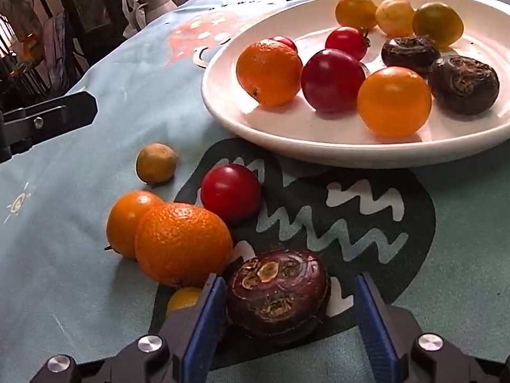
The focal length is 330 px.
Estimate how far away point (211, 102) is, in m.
0.188
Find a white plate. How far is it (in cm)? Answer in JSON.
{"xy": [496, 38], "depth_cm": 20.4}
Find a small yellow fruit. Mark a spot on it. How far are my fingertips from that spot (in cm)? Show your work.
Where the fingertips would meet: pixel (294, 288), depth ≈ 12.9 cm
Small yellow fruit: pixel (156, 160), depth ≈ 19.4 cm
Ahead = object depth - fingertip depth = 19.4 - 12.9 = 6.5 cm
Right of the fingertips ≈ -8.8 cm
Down from the fingertips ≈ -6.1 cm
Straight-line distance = √(ahead² + right² + down²) = √(6.5² + (-8.8)² + (-6.1)²) = 12.5 cm
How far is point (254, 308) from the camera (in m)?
0.113
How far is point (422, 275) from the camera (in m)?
0.124
